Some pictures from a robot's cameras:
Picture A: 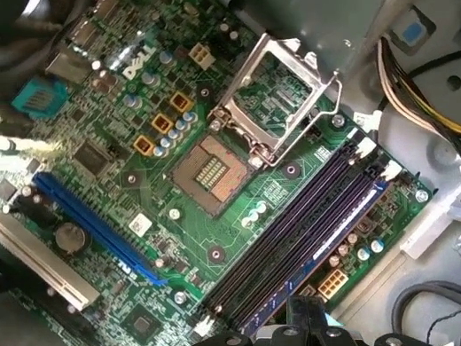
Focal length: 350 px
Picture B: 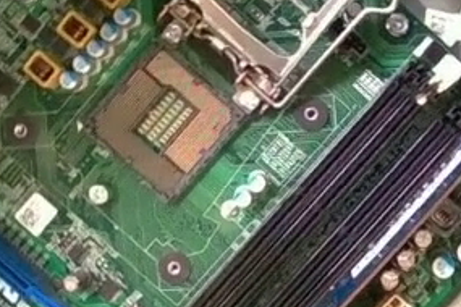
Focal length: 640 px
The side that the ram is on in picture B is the right.
